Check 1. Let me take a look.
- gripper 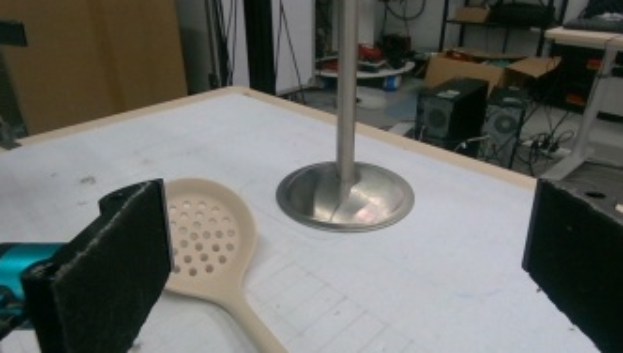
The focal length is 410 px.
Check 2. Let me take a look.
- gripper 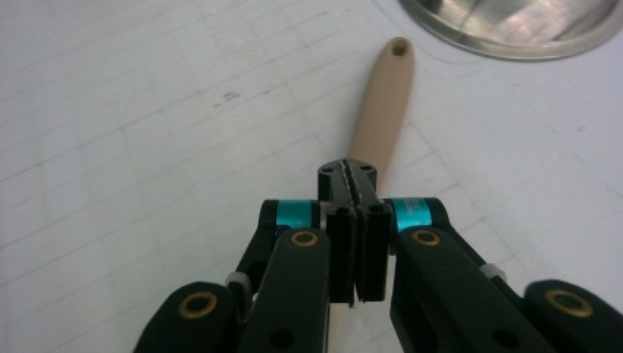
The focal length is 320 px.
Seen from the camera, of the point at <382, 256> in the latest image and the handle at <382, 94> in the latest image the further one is the handle at <382, 94> in the latest image.
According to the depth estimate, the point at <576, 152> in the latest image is 0.16 metres from the camera.
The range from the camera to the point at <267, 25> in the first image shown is 1.55 metres.
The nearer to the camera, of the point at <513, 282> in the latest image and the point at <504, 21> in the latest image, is the point at <513, 282> in the latest image.
